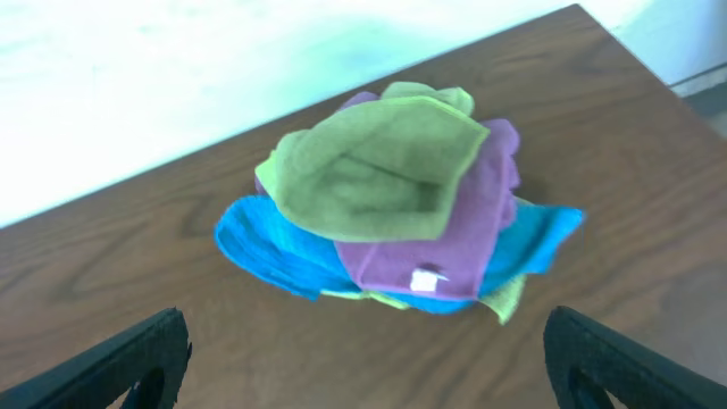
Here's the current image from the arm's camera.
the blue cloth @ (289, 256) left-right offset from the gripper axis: 6.5 cm to the left
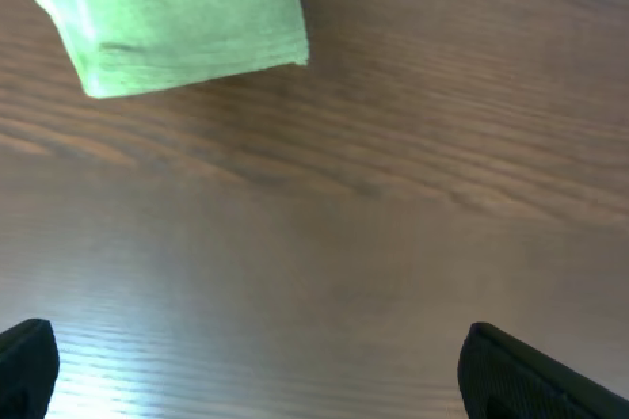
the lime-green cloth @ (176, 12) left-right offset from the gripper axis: 5.1 cm to the left
